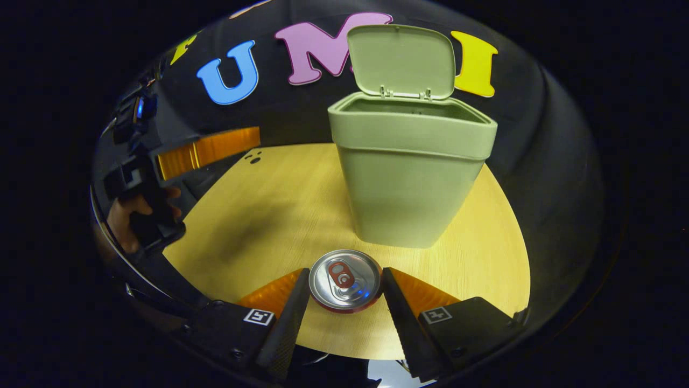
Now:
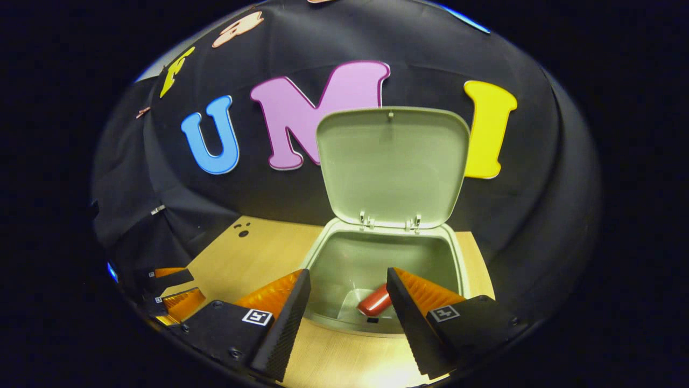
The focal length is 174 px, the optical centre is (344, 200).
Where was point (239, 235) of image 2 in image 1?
[250, 162]
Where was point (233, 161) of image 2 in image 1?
[251, 86]
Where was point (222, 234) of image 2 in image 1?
[232, 167]
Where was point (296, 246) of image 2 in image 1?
[311, 160]
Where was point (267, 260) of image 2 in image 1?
[282, 175]
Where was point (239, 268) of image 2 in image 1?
[252, 188]
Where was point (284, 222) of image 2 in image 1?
[296, 146]
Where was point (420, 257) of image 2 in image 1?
hidden
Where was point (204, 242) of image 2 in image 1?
[213, 180]
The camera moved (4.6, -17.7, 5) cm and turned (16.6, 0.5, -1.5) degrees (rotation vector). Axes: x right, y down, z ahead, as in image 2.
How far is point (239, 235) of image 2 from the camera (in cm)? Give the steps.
Same point in image 1: (250, 162)
Lens distortion: too large to triangulate
Depth ≈ 68.5 cm
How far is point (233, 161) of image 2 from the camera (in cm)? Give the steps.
Same point in image 1: (251, 86)
Lens distortion: too large to triangulate
Depth ≈ 46.9 cm
